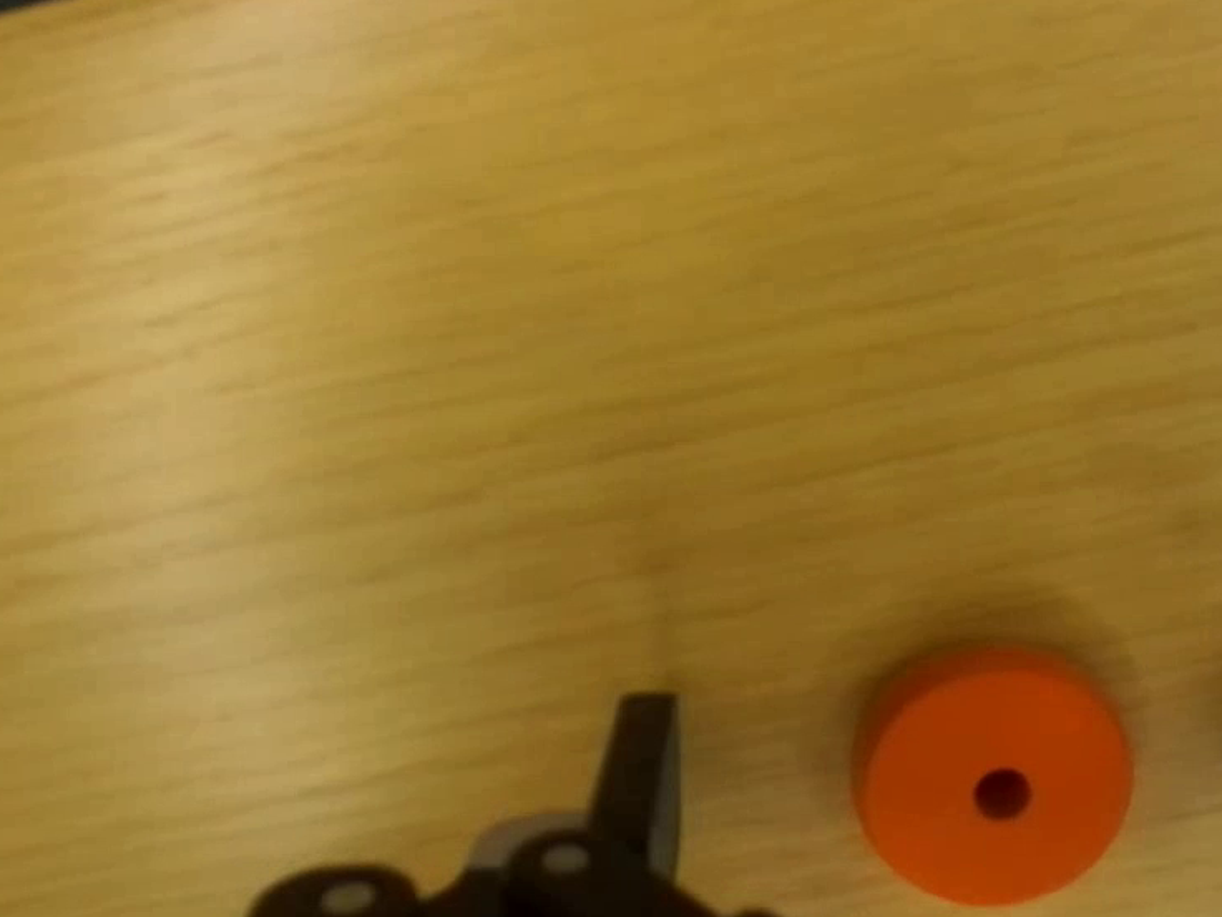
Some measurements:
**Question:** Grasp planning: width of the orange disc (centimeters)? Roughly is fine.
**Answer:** Approximately 4 centimetres.

